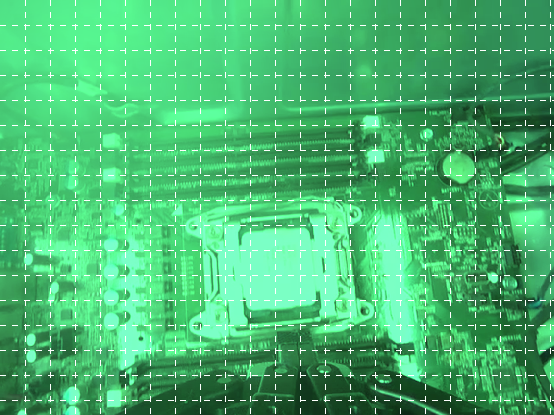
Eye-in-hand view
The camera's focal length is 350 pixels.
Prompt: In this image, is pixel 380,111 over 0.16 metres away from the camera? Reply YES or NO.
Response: YES

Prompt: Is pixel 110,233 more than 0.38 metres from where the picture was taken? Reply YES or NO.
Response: NO

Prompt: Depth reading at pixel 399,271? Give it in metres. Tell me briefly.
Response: Estimated at 0.199 metres.

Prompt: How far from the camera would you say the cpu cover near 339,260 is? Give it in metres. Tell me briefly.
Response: Roughly 0.194 metres.

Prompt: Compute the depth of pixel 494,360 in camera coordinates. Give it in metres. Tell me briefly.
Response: 0.193 metres from the camera.

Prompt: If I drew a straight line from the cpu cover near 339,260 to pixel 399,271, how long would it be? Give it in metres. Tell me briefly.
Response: roughly 0.037 metres

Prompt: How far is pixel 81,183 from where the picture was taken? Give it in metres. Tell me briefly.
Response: Depth: 0.199 metres.

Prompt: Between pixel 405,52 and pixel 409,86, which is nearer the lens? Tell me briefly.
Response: Pixel 405,52, by the look of it.

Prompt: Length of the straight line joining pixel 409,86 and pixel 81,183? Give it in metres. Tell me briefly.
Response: Straight line: 0.195 metres.

